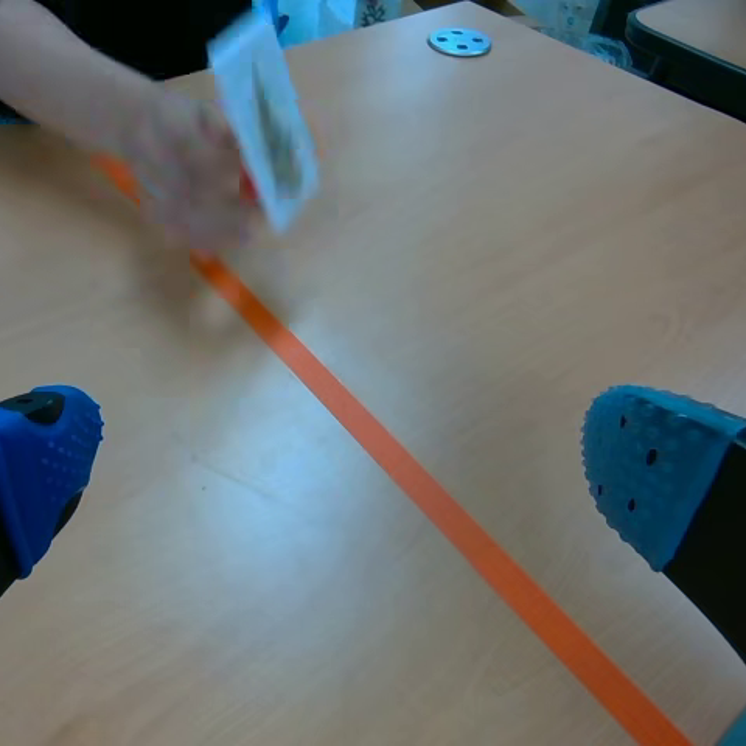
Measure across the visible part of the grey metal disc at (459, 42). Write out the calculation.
True span ≈ 7.5 cm
Edges: (429, 42), (490, 42)
Span in pixels = 490 − 429 = 61 px
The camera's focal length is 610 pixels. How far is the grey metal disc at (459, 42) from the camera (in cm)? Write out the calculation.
Distance from the camera = focal length × true span / span in pixels = 610 × 7.5 / 61 = 75.0 cm
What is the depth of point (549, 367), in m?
0.41
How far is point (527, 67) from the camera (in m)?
0.71
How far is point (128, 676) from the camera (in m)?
0.28
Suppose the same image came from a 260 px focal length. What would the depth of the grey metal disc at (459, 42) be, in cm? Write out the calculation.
Distance from the camera = focal length × true span / span in pixels = 260 × 7.5 / 61 = 32.0 cm
